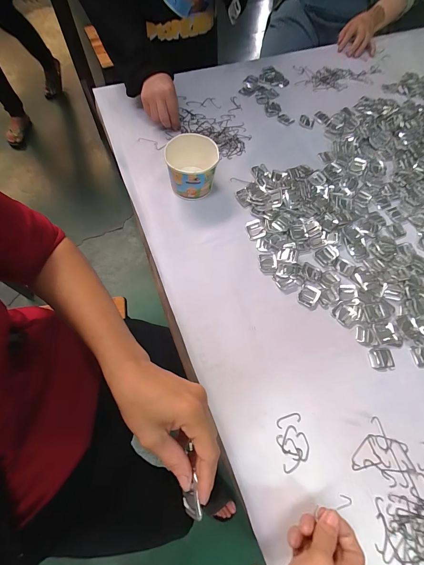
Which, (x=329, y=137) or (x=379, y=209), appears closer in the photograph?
(x=379, y=209)

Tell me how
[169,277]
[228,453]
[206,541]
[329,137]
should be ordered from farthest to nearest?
[206,541], [329,137], [169,277], [228,453]

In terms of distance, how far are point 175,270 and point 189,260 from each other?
1.17 inches

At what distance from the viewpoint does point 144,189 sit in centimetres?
50.6

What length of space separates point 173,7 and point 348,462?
88.9cm

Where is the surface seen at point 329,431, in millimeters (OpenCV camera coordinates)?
(157, 198, 353)

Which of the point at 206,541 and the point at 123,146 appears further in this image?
the point at 206,541

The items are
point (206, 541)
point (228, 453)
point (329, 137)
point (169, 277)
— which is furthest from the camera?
point (206, 541)

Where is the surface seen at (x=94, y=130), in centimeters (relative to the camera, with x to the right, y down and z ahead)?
(-78.6, -101.6, 177.3)

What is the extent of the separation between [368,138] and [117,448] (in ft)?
2.66

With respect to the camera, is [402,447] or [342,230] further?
[342,230]

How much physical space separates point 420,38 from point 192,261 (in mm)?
1037

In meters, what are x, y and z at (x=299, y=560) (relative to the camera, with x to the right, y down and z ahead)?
(0.079, 0.250, 0.238)

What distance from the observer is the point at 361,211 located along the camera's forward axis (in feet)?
1.67

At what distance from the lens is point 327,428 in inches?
13.95

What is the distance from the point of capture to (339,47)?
78.7 cm

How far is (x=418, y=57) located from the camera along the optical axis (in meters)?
0.81

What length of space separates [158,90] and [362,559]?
72.7cm

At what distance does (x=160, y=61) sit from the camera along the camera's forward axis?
0.68 meters

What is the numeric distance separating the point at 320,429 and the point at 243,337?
156 mm

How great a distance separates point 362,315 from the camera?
418 mm

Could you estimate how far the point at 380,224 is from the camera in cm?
49.9

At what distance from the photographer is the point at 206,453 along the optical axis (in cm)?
21.9
